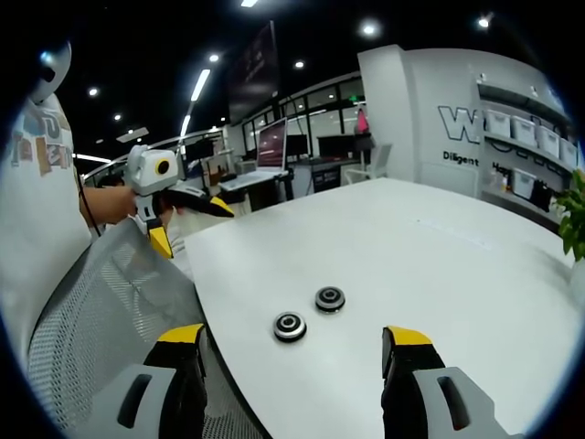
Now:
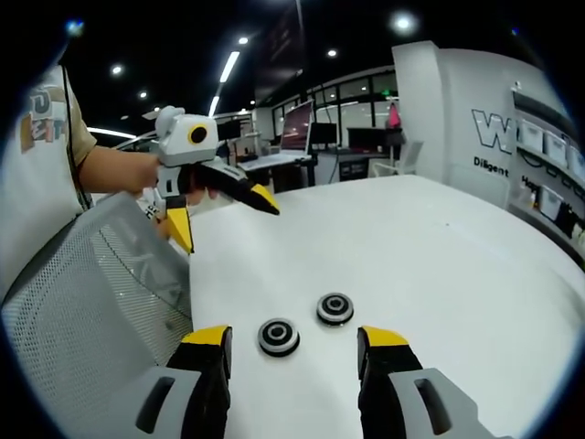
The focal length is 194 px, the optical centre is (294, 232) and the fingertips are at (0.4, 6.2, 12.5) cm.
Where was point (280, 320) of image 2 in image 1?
[289, 313]
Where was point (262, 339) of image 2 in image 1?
[276, 328]
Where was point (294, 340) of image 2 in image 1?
[303, 327]
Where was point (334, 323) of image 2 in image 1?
[330, 310]
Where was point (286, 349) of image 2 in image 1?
[297, 335]
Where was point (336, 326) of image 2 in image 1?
[333, 312]
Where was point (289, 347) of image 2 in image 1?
[299, 334]
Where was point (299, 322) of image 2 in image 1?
[302, 312]
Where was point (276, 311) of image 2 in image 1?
[282, 307]
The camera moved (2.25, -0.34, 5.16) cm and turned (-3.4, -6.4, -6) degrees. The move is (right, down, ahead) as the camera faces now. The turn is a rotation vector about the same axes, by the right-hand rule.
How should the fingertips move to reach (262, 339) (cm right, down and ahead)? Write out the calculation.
Match in image 1: (276, 328)
Lens distortion: large, but it mostly cancels out here
Without the rotation = (276, 328) rotated by (3.4, 6.4, 6) degrees = (289, 312)
Disparity in x = 289 - 262 = 27 px
Pixels from centre = 289 - 294 = -5 px
Depth = (focal length × move right - pixels from centre × move ahead) / disparity = (194 × 2.25 - (-5) × 5.16) / 27 = (436.5 - (-25.8)) / 27 = 462.3 / 27 = 17.1 cm
Right of the camera ≈ -3.2 cm
Down from the camera ≈ 10.7 cm
Offset = (right, down, depth) - fingertips = (-3.2, 10.7, 17.1) - (0.4, 6.2, 12.5) = (-3.6, 4.5, 4.6) cm
Would closing now pinch that exact spot? no
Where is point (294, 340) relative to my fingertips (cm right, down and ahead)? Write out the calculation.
Match in image 1: (303, 327)
Lens distortion: too large to triangulate
Depth ≈ 17.1 cm
Right of the camera ≈ 0.0 cm
Down from the camera ≈ 10.7 cm
Offset = (right, down, depth) - fingertips = (0.0, 10.7, 17.1) - (0.4, 6.2, 12.5) = (-0.4, 4.5, 4.6) cm
Would closing now pinch that exact spot? no
